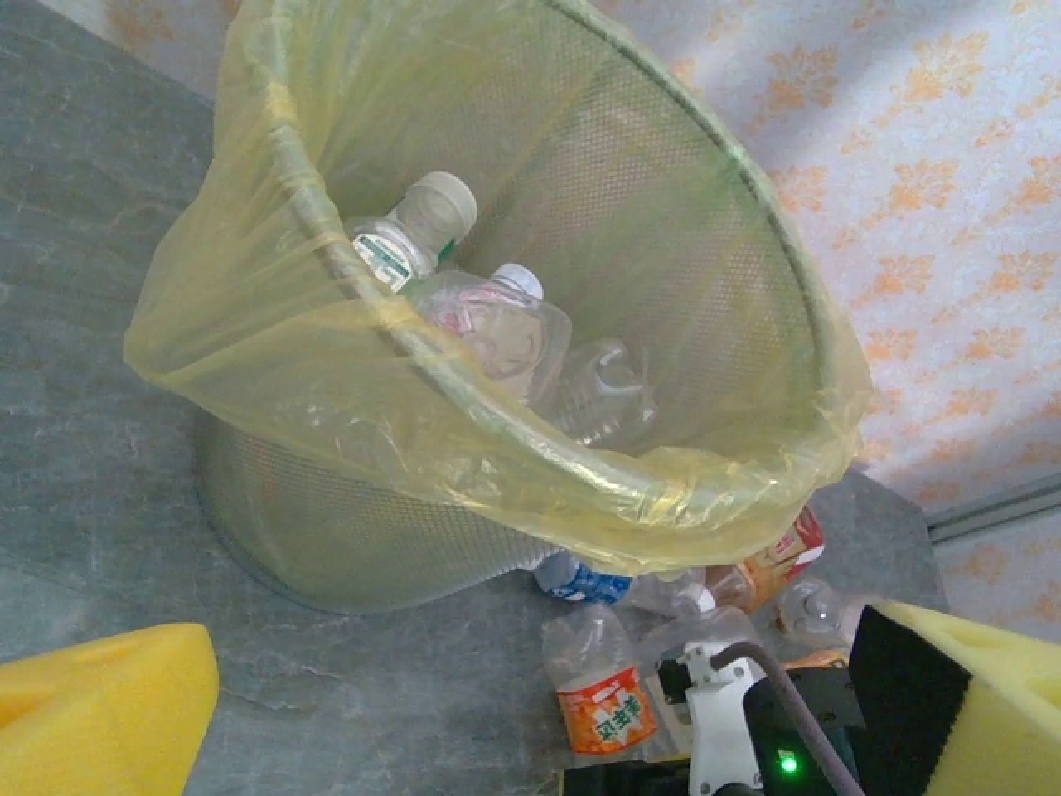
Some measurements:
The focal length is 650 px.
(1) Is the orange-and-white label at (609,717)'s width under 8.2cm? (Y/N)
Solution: Y
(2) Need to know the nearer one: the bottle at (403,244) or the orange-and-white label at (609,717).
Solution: bottle
